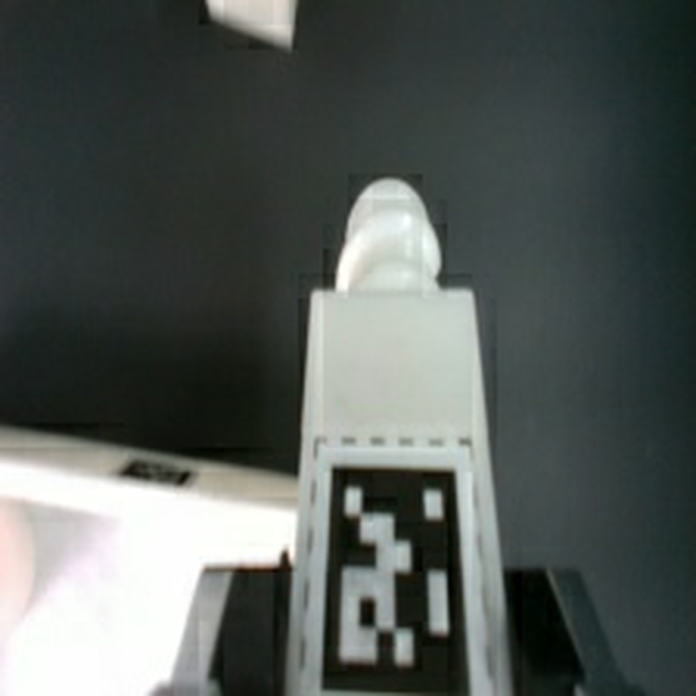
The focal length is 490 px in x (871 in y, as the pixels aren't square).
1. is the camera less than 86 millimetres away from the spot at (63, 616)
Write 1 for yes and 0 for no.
0
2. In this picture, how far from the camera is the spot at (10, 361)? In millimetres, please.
170 millimetres.
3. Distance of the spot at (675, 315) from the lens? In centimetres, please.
19.6 centimetres.
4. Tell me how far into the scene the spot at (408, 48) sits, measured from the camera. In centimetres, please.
18.4 centimetres.
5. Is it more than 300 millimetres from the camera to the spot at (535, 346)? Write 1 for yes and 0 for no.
0
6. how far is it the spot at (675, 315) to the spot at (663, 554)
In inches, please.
2.1 inches.
